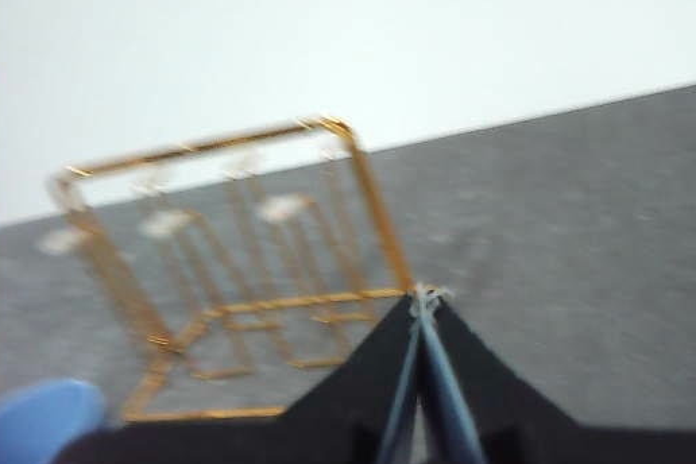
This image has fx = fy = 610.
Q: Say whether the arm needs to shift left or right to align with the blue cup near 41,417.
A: Left
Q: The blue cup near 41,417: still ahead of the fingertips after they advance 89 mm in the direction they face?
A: Yep
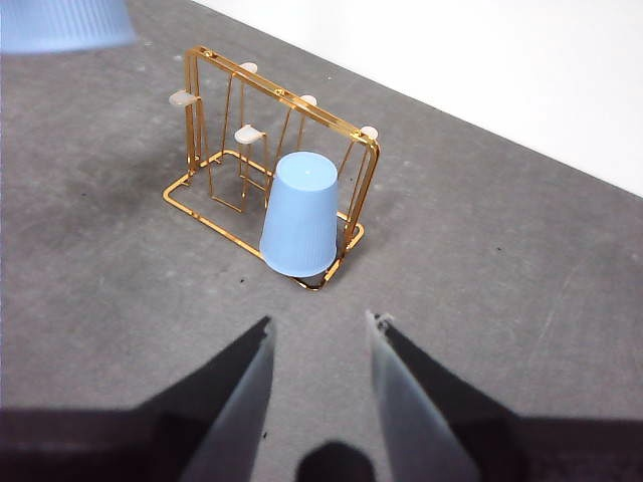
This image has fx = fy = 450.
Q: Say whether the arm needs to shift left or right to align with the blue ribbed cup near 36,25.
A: Left
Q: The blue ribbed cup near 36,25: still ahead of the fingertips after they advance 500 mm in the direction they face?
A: Nope
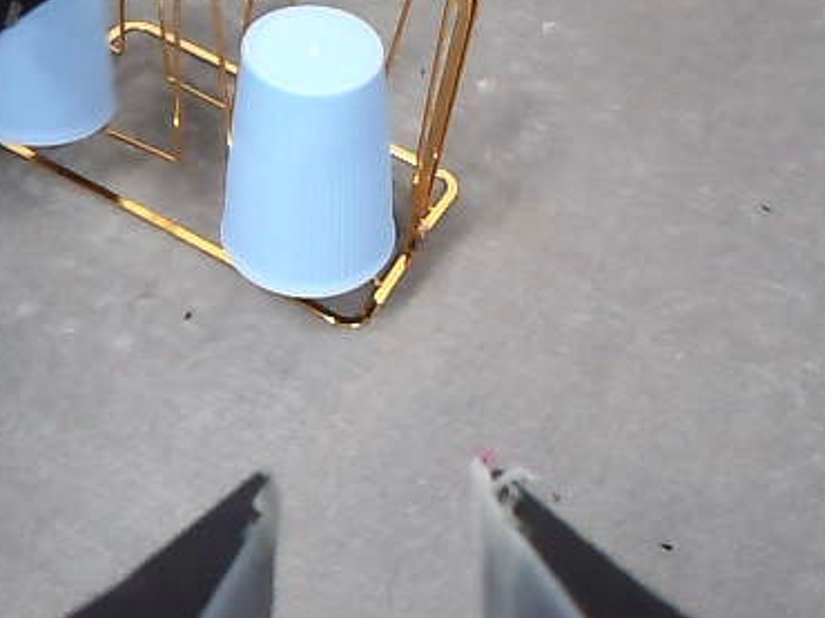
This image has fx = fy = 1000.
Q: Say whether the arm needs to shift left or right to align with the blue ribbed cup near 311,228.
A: Left
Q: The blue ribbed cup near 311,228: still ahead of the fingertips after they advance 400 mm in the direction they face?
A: Nope
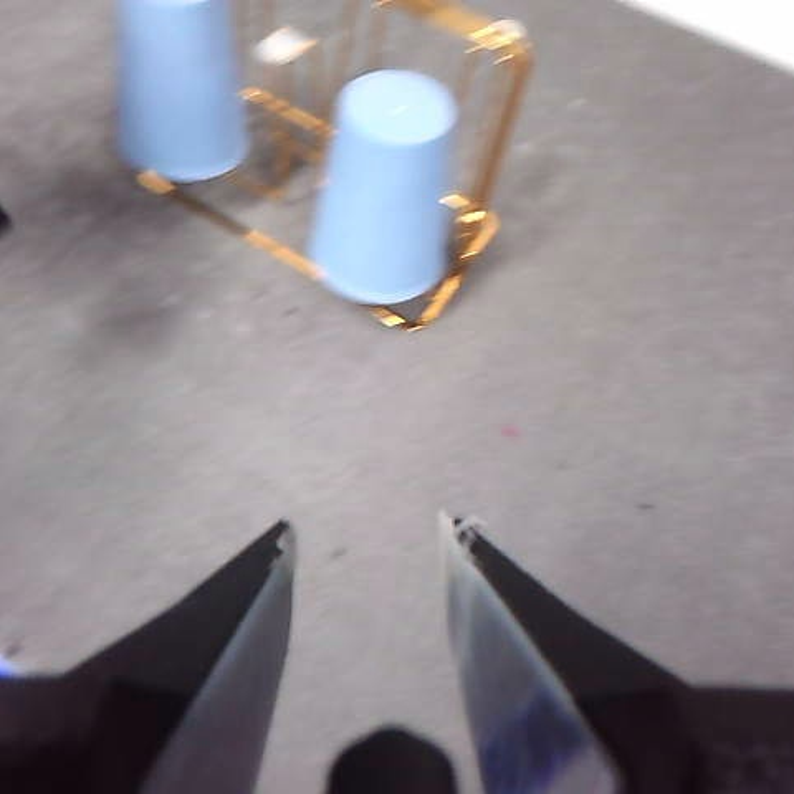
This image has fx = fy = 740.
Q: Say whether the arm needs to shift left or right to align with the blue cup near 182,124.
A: Left
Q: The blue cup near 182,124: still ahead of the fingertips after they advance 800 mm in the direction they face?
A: Nope
